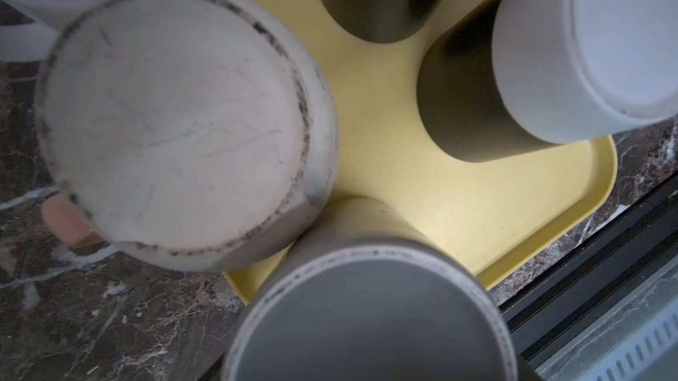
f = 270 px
[request] From the camera's perspective, does the hand sit right or left of the yellow tray located at (496, 209)?
[A] right
[B] left
[reply] B
[request] Judging by the photo, is the tall mug located at (589, 51) left of the gripper fingertips or right of them?
[A] right
[B] left
[reply] A
[request] Tell me if the yellow tray located at (496, 209) is up or down from the tall mug located at (589, 51) in this photo.
[A] up
[B] down
[reply] B
[request] to bring the tall mug located at (589, 51) to the yellow tray located at (496, 209), closer to camera or farther from camera?
[A] farther
[B] closer
[reply] A
